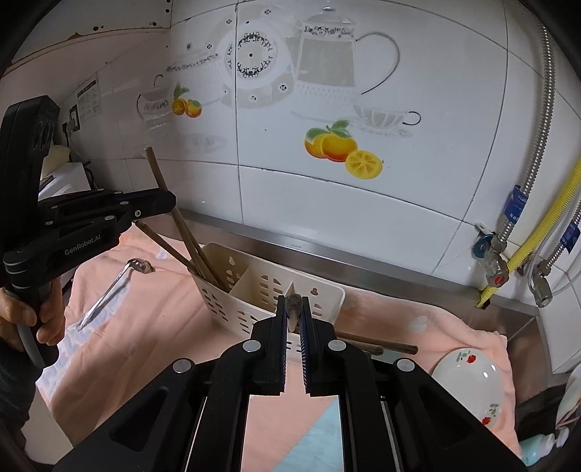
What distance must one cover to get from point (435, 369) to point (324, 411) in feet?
0.629

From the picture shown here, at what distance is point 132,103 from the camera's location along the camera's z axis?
0.932ft

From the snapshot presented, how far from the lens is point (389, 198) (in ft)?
0.865

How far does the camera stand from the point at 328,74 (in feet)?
0.627

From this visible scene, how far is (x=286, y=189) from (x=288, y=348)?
22.3 cm

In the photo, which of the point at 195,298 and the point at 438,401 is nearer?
the point at 438,401

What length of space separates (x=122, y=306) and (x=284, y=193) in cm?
39.5

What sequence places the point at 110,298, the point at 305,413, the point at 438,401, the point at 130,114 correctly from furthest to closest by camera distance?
1. the point at 110,298
2. the point at 130,114
3. the point at 305,413
4. the point at 438,401

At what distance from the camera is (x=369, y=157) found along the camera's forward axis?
24.0 centimetres

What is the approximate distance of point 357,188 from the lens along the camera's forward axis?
273mm

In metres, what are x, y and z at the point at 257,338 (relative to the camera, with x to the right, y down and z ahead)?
(-0.013, 0.036, 0.083)

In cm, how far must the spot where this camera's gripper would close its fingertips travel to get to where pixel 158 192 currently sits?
13.9

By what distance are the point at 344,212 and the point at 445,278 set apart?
8.10 inches

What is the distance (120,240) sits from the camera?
0.483m

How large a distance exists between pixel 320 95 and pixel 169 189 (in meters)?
0.340

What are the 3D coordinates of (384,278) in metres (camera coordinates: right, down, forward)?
(0.144, 0.048, 0.317)

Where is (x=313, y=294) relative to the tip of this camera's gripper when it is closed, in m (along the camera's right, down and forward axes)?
(0.029, 0.024, 0.152)

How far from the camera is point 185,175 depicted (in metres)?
0.359

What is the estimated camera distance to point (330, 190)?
289 millimetres

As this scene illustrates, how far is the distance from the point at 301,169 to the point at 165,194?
17.9 centimetres

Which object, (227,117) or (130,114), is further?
(130,114)

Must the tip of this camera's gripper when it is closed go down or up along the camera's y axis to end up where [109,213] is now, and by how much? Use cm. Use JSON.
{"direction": "up", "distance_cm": 5.9}

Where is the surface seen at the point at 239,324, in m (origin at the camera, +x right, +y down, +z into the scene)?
(-0.069, 0.106, 0.292)

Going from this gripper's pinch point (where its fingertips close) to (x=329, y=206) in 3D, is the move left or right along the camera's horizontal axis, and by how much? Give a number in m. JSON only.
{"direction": "right", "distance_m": 0.055}

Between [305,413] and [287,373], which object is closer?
[305,413]

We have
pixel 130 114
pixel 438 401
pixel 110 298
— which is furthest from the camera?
pixel 110 298

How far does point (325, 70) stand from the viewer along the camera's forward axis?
0.619 feet
